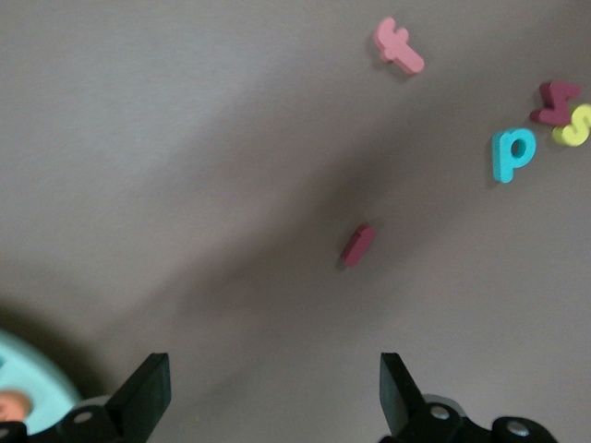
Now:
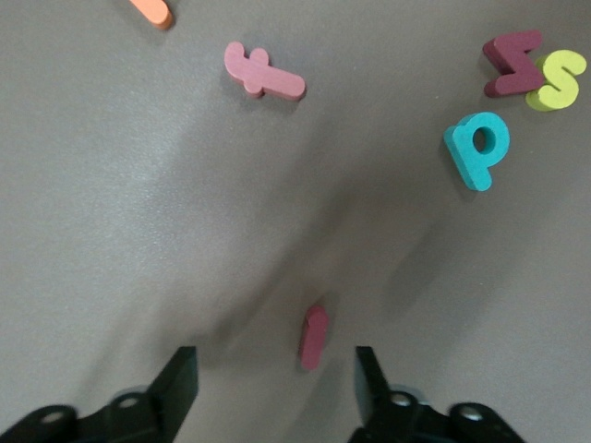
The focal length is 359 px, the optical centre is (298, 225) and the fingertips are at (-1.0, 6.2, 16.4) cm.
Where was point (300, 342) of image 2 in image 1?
[346, 246]
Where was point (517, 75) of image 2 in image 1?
[555, 112]
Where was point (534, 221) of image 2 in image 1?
[526, 216]
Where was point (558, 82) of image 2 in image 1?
[577, 126]
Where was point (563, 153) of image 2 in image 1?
[561, 177]
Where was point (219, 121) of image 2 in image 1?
[353, 70]
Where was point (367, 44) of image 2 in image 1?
[469, 53]
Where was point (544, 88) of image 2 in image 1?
[568, 127]
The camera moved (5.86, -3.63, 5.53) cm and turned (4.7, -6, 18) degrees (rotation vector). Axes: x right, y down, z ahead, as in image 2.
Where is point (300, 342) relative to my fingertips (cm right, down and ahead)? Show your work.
In image 1: (346, 246)
Lens distortion: small
With the camera's turn undone = (346, 246) rotated by (-4.7, 6, -18) degrees = (394, 254)
Shift in x = 394 − 300 = 94 px
Pixels from centre = 394 − 298 = 96 px
Depth = (focal length × move right − pixels from centre × move ahead) / shift = (359 × 5.86 − 96 × 5.53) / 94 = (2103.74 − 530.88) / 94 = 1572.86 / 94 = 16.7 cm
Right of the camera = (x − centre x) × depth / focal length = (300 − 298) × 16.7 / 359 = 0.1 cm
Down from the camera = (y − centre y) × depth / focal length = (342 − 225) × 16.7 / 359 = 5.4 cm
Offset = (right, down, depth) − fingertips = (0.1, 5.4, 16.7) − (-1.0, 6.2, 16.4) = (1.1, -0.8, 0.3) cm
Would closing now pinch that exact spot? yes
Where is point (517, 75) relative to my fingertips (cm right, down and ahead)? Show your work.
In image 1: (555, 112)
Lens distortion: small
With the camera's turn undone = (555, 112) rotated by (-4.7, 6, -18) degrees = (559, 53)
Shift in x = 559 − 517 = 42 px
Pixels from centre = 559 − 298 = 261 px
Depth = (focal length × move right − pixels from centre × move ahead) / shift = (359 × 5.86 − 261 × 5.53) / 42 = (2103.74 − 1443.33) / 42 = 660.41 / 42 = 15.7 cm
Right of the camera ≈ 9.7 cm
Down from the camera ≈ -6.7 cm
Offset = (right, down, depth) − fingertips = (9.7, -6.7, 15.7) − (-1.0, 6.2, 16.4) = (10.7, -12.9, -0.7) cm
Would closing now pinch that exact spot? no
